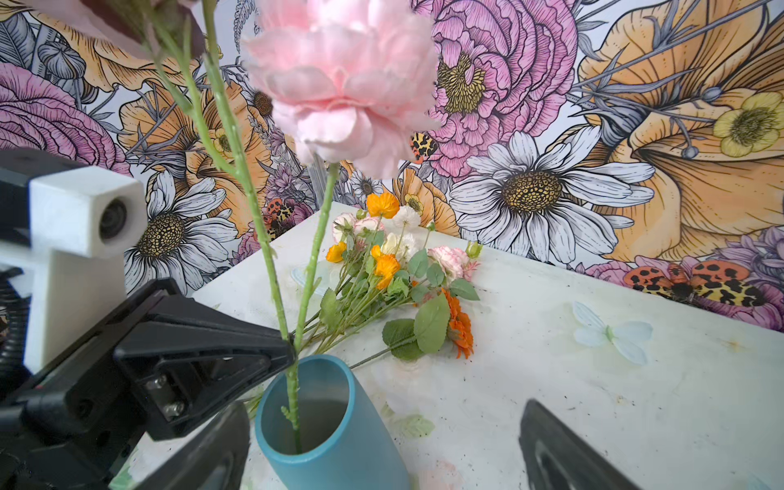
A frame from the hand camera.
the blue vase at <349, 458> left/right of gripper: Left
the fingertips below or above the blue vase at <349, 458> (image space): Above
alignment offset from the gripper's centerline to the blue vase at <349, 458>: Left: 2 cm, down: 10 cm
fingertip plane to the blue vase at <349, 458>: 4 cm
